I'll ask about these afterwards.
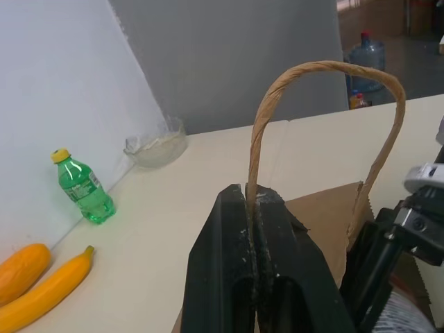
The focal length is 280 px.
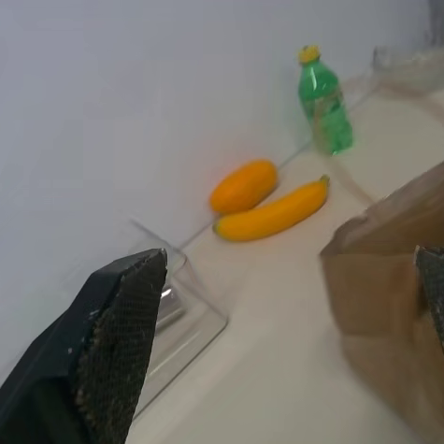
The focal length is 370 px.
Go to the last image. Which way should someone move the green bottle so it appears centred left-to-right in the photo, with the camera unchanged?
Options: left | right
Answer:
left
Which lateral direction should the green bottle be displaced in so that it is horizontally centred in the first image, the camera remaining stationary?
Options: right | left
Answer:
right
